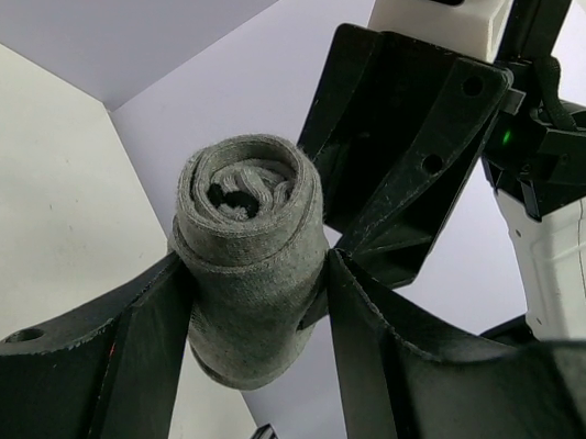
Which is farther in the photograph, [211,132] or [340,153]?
[211,132]

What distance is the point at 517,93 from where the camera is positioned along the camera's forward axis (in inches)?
7.01

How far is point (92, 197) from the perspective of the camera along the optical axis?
25.17 inches

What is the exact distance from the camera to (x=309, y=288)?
13.2 centimetres

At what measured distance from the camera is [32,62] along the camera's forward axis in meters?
0.68

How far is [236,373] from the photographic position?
0.15 m

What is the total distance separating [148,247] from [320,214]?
0.65 m

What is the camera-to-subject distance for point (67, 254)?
517 mm

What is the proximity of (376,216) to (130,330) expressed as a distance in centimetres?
10.6

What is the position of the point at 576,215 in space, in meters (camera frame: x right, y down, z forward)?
(0.192, -0.003, 0.295)

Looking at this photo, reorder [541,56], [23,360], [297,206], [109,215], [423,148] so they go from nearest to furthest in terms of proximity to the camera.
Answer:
[23,360] < [297,206] < [423,148] < [541,56] < [109,215]

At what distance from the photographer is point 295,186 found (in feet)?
0.38

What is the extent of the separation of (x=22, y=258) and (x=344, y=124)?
409 mm

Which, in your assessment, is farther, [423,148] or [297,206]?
[423,148]

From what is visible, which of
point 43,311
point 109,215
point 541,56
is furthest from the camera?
point 109,215

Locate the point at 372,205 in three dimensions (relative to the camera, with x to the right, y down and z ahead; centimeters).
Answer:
(3.0, -0.5, 16.8)

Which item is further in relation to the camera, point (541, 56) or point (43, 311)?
point (43, 311)

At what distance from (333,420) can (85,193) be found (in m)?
0.56

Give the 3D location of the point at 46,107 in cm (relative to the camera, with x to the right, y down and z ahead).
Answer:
(-38.5, -17.6, 64.7)

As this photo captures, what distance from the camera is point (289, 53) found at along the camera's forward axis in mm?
841

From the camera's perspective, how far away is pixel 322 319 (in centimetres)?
77.3

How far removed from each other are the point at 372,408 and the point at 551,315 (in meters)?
0.34

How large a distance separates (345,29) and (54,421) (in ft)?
0.59
